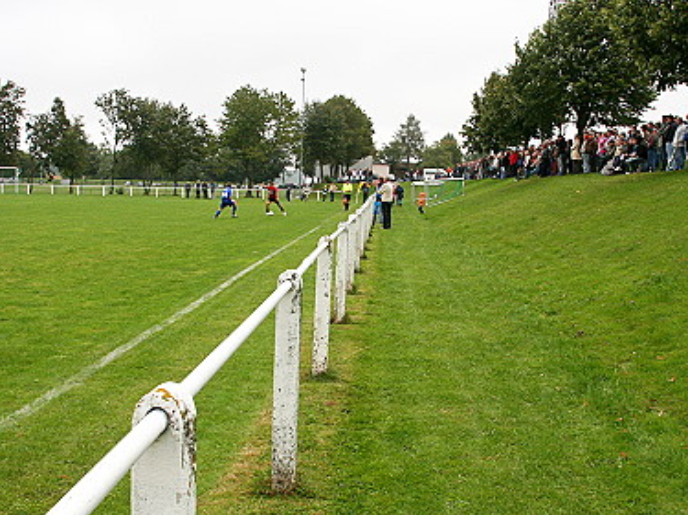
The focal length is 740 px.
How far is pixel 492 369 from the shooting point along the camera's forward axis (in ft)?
24.6

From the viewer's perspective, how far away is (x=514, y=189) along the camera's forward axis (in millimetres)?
33436

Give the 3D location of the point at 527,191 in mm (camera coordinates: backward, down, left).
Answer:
(-30478, -2683, -7509)

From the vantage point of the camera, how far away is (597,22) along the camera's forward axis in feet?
121

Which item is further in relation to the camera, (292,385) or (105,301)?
(105,301)

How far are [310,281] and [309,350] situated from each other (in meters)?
4.72

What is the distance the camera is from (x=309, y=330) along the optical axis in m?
8.97

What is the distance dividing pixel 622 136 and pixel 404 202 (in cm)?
2300

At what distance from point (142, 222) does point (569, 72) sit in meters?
23.2

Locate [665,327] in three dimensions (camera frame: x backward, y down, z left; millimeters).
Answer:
(-8212, 780, -3571)

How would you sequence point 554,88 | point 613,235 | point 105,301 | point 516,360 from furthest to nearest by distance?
point 554,88
point 613,235
point 105,301
point 516,360

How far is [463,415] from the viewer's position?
5.99 metres

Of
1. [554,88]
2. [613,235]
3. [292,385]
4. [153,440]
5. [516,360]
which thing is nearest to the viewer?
[153,440]

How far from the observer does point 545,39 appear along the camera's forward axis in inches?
1542

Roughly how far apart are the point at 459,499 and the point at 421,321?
544cm

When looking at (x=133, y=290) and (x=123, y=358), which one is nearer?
(x=123, y=358)

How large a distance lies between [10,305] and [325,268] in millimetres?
5423

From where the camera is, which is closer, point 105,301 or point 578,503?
point 578,503

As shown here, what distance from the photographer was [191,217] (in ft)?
102

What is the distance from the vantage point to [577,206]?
827 inches

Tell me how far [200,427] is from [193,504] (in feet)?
10.7

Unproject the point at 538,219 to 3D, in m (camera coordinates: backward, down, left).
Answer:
(-21.27, -1.09, -5.57)

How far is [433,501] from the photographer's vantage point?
4.37m
